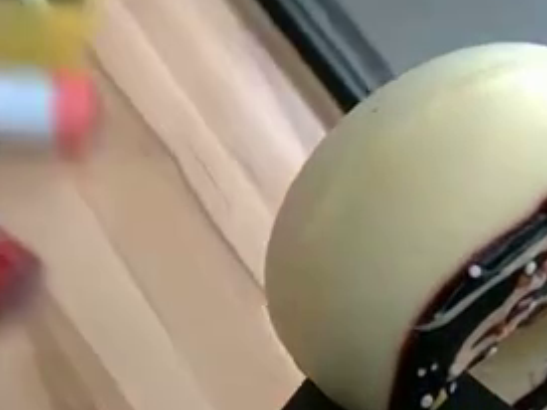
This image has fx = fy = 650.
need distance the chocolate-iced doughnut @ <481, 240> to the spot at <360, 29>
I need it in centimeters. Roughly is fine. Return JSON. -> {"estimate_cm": 207}
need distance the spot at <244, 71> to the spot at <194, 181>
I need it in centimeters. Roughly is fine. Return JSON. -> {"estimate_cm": 10}
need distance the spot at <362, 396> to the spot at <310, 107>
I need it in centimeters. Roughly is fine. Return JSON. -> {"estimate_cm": 37}
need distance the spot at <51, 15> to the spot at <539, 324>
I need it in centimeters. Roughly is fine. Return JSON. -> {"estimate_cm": 35}
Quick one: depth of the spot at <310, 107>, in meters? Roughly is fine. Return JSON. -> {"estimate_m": 0.44}
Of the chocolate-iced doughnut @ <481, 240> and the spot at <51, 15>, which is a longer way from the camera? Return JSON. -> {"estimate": "spot at <51, 15>"}
